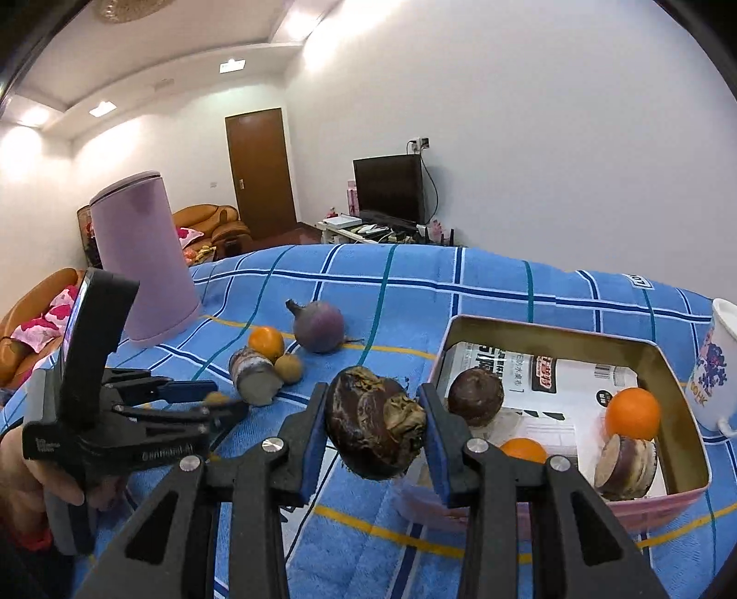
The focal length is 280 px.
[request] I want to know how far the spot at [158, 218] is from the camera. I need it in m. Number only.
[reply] 0.292
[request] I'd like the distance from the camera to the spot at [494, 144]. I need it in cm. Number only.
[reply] 116.5
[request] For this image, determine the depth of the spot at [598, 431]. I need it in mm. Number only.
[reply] 141
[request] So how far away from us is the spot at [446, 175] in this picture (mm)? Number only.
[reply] 1530
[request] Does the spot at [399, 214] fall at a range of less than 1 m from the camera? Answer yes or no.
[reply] No.
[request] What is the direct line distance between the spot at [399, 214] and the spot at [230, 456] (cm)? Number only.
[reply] 183.5
